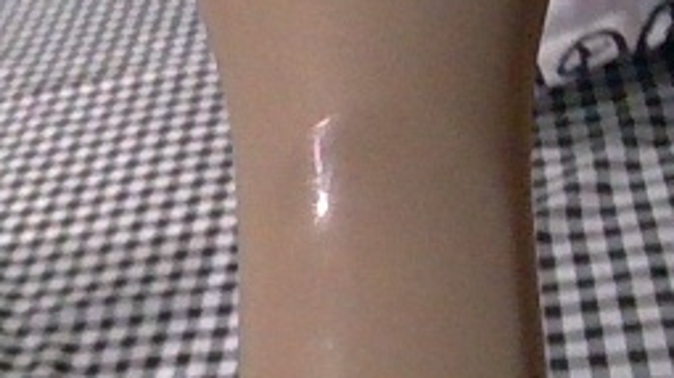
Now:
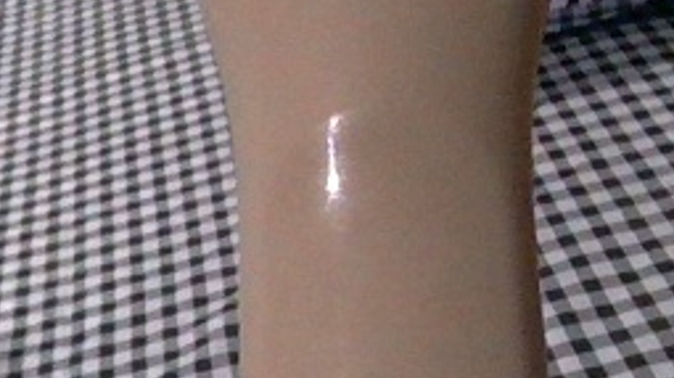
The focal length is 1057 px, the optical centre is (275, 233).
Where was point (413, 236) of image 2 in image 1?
moved
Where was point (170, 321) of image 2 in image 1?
hidden
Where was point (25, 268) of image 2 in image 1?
hidden
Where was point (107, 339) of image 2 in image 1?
hidden
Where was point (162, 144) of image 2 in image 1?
hidden
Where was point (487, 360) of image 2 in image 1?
moved
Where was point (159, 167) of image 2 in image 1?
hidden
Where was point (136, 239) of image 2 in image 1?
hidden
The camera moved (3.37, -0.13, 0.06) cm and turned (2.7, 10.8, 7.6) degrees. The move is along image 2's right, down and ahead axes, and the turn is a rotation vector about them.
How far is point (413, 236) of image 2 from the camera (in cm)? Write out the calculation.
Same point in image 1: it moved, so can't triangulate
Estimated depth ≈ 7.5 cm
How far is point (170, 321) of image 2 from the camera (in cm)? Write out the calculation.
Same point in image 1: hidden, so can't triangulate
Estimated depth ≈ 66.8 cm
